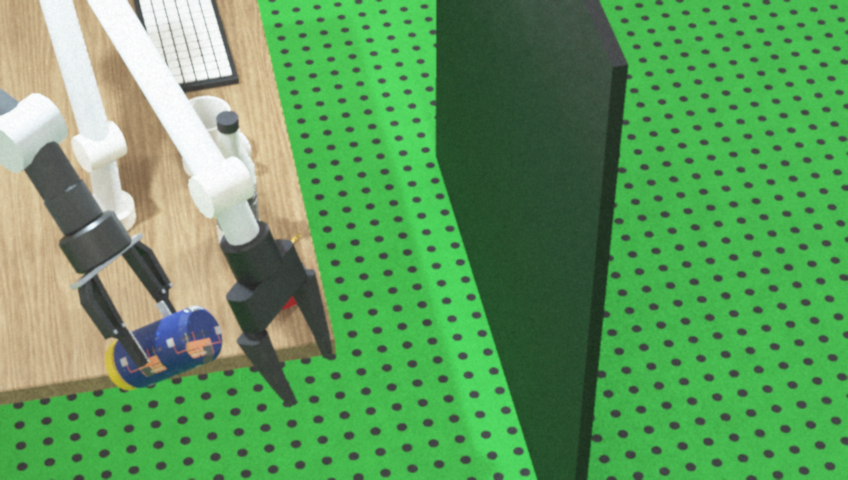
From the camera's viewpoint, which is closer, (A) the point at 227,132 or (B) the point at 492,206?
(A) the point at 227,132

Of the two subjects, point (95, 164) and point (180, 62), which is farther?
point (180, 62)

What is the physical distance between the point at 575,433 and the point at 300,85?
1356 millimetres

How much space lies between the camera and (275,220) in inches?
102.71

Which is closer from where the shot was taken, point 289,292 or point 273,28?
point 289,292

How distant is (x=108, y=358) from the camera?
1981 millimetres

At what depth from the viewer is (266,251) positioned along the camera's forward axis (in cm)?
212.6

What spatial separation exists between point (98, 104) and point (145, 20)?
0.484m

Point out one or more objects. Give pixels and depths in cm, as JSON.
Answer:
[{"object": "jar", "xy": [166, 348], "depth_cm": 192.2}]

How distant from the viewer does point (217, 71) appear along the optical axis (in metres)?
2.822

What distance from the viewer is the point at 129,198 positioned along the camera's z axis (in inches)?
102.03

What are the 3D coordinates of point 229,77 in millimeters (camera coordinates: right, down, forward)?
(-303, -253, 2817)

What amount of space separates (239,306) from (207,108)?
0.610 metres

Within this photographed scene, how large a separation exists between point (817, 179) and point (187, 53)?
1.389 metres

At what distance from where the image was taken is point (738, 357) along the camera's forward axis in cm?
326.7

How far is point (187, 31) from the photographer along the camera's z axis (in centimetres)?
289.4

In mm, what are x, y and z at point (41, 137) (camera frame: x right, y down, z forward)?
(-401, -107, 1894)

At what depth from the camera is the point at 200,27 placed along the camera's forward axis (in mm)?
2901
